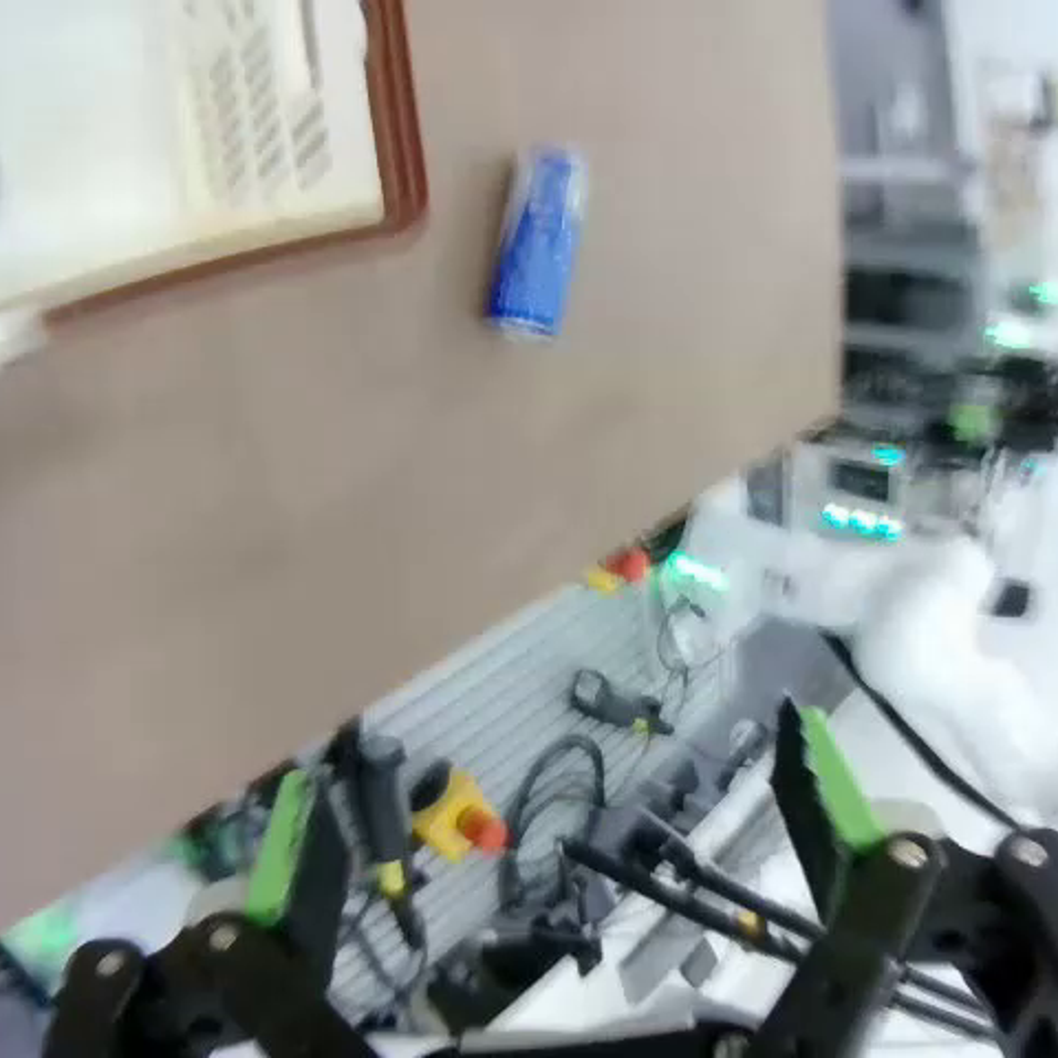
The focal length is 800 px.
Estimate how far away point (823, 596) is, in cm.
91.7
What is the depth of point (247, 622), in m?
0.495
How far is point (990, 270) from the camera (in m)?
1.982
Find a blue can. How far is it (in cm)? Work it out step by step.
Position in the image: (545, 210)
Endpoints: (500, 235), (574, 248)
Span in the image = √((574 − 500)² + (248 − 235)²) = 75 px
Physical span ≈ 5.3 cm
Depth = focal length × physical span / span in the image = 800 × 5.3 / 75 = 56.5 cm
